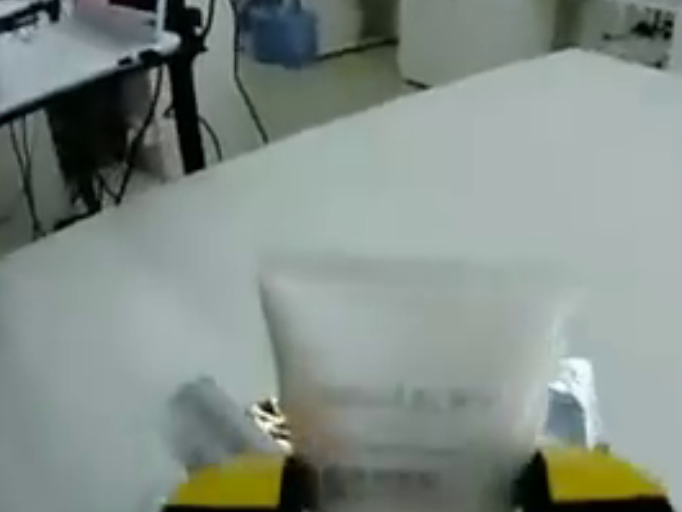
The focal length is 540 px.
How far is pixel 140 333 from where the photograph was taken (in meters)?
0.35

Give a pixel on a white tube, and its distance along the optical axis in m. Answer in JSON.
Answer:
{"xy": [407, 464], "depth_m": 0.098}

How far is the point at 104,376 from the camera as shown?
31.6 centimetres

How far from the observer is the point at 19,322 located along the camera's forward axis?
35.9cm

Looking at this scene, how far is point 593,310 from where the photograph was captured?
34.2 cm

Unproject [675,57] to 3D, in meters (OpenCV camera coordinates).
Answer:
(1.372, -0.816, 1.817)

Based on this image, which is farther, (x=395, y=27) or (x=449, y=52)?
(x=395, y=27)

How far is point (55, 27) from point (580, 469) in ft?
2.66

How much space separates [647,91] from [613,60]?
0.682 ft

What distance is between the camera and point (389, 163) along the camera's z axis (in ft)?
1.79

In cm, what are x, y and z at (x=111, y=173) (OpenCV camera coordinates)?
(-88.1, -29.5, 191.6)

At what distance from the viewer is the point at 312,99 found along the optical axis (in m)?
2.90

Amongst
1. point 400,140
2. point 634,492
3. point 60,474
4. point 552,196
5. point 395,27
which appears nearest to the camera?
point 634,492

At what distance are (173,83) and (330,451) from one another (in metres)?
0.68

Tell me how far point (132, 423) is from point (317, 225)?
231 mm

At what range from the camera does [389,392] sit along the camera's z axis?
0.310ft

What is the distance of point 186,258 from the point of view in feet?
1.39

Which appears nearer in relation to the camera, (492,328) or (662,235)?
(492,328)
